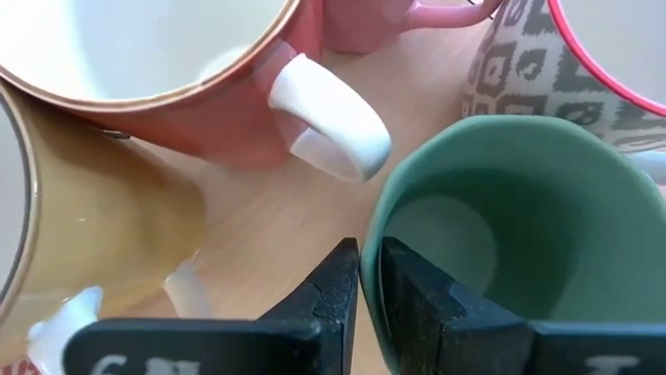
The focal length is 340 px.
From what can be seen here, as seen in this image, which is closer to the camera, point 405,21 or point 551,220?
point 551,220

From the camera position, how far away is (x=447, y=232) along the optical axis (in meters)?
0.16

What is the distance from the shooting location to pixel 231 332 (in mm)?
35

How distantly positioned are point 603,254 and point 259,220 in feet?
0.50

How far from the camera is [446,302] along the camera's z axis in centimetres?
6.4

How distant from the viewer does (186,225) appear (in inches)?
6.35

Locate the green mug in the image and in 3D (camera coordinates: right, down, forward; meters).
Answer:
(500, 234), at (0.075, 0.020, 0.154)

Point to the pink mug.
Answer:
(156, 73)

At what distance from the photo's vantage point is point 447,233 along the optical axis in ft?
0.52

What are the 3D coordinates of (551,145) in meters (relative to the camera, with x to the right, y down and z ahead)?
(0.068, -0.015, 0.106)

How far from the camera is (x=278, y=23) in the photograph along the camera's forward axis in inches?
2.96

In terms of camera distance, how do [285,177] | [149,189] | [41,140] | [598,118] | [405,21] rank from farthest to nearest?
[285,177] > [405,21] > [149,189] > [598,118] > [41,140]

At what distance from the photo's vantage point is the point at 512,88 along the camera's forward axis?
11.8 centimetres

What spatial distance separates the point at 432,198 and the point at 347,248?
0.259 feet

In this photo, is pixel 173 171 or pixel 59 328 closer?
pixel 59 328

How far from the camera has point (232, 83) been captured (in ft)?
0.26

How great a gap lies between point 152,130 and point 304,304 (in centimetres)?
6.2

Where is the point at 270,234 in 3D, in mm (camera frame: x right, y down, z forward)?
(-36, 24, 185)
